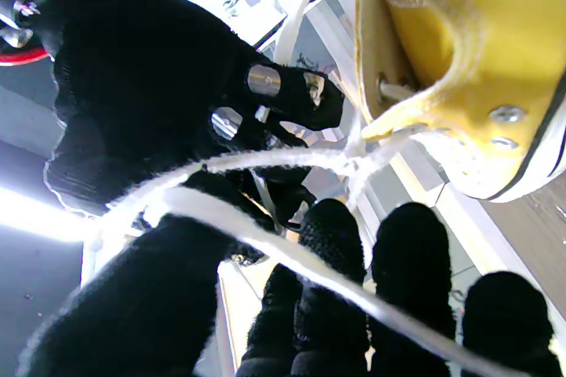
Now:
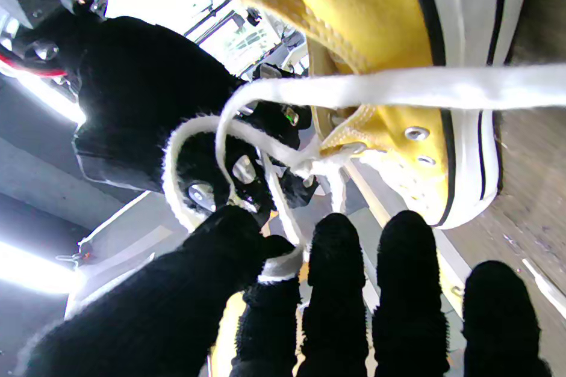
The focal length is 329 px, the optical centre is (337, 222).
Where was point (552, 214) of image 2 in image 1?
out of view
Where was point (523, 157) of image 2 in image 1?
out of view
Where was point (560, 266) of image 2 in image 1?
out of view
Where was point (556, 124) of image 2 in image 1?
out of view
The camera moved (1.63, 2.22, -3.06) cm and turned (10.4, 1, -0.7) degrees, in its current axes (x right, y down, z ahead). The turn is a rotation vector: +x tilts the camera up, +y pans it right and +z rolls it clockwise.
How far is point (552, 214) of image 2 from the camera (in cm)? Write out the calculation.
Same point in image 1: out of view, so can't triangulate
Depth by eye ≈ 15.9 cm
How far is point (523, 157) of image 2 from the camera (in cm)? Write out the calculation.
Same point in image 1: out of view, so can't triangulate
Depth by eye ≈ 15.4 cm
